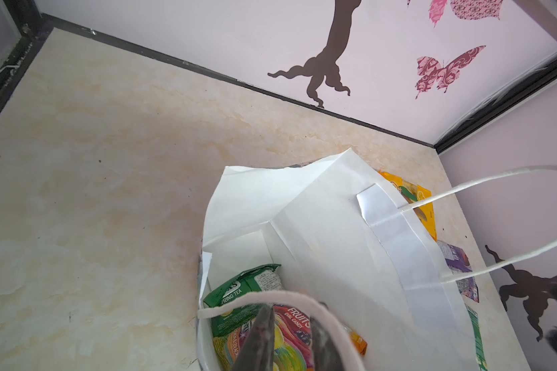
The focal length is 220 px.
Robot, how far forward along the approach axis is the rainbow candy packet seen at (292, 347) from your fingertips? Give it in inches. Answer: Approx. 3.3 in.
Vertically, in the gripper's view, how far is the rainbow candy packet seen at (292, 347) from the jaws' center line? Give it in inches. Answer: Down: 6.4 in.
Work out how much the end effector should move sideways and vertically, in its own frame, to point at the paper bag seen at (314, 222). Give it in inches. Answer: Right: 1.3 in, down: 3.0 in.
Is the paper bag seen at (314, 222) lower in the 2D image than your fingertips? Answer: No.
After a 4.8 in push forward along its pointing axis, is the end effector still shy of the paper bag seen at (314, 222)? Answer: Yes.
